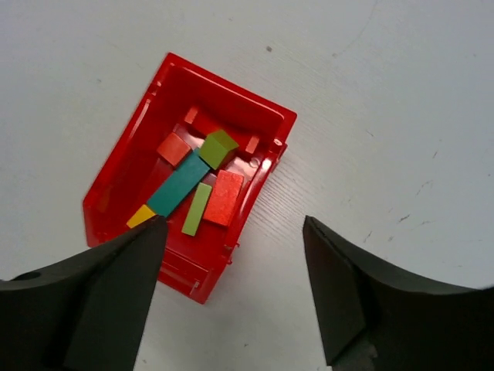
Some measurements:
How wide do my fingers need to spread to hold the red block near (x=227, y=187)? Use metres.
About 0.023 metres

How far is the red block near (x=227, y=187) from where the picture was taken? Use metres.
About 0.285 metres

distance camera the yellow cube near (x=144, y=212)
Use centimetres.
About 28.1 centimetres

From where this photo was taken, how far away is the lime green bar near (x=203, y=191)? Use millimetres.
About 284 millimetres

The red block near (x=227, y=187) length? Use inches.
About 1.9 inches

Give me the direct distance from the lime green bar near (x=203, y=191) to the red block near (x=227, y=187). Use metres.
About 0.023 metres

